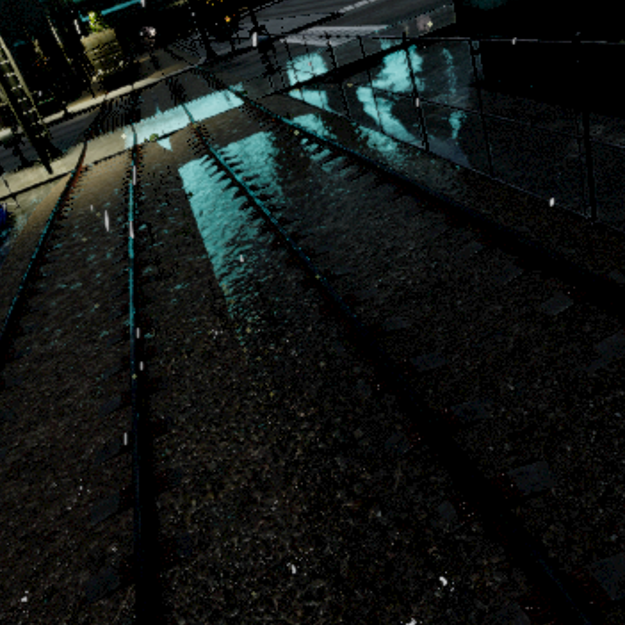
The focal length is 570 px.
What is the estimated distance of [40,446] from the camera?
6.12 metres

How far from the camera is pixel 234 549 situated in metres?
4.40

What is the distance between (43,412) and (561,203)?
22.8 ft

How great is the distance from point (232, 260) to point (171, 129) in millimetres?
13113

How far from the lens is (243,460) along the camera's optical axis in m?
5.18

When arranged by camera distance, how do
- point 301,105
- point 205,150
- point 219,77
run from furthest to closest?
point 219,77 → point 301,105 → point 205,150

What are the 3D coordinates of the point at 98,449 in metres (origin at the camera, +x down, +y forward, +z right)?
(1.37, 5.78, -2.17)

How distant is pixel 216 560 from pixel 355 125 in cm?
1115

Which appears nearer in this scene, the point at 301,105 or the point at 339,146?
the point at 339,146

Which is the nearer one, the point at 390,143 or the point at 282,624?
the point at 282,624

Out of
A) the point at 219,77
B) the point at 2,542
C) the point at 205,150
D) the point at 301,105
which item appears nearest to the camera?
the point at 2,542

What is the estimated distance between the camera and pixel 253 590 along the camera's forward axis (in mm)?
4095

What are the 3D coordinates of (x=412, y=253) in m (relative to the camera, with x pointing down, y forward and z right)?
(-0.77, 7.27, 1.25)

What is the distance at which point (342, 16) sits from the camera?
3779 centimetres

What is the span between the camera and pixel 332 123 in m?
13.9

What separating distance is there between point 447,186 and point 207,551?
6323mm

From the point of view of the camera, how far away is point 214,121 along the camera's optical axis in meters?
18.7

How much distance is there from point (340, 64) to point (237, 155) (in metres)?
8.88

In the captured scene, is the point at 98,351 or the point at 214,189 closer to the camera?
the point at 98,351

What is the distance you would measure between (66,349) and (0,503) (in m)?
2.67

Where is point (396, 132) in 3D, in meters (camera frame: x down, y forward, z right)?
(-3.91, 12.11, 1.78)

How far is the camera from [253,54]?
1384 inches

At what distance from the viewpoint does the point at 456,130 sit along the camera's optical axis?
11243mm
